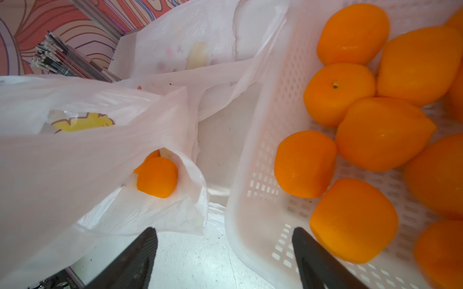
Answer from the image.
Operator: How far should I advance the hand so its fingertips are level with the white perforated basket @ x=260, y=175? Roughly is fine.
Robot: about 9 centimetres
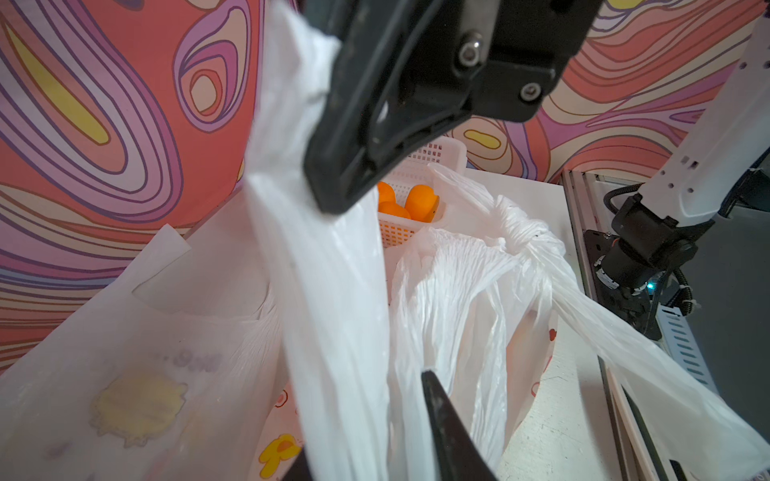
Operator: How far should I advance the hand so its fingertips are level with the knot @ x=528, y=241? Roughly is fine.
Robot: about 13 centimetres
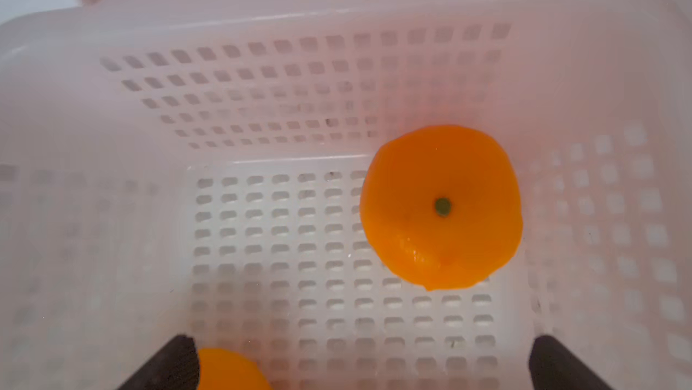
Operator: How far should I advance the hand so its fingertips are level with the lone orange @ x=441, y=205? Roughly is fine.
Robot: about 6 centimetres
